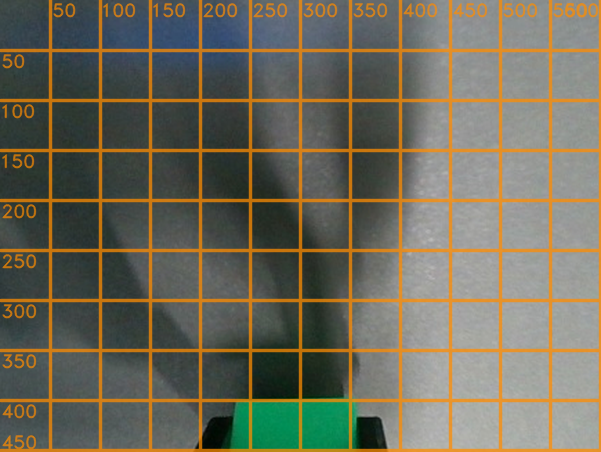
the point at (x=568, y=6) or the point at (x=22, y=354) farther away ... point at (x=22, y=354)
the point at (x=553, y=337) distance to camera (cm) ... 15.9
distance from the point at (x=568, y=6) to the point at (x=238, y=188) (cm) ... 7.7
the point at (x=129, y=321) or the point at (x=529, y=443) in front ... point at (x=129, y=321)
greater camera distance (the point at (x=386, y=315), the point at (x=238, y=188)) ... point at (x=386, y=315)
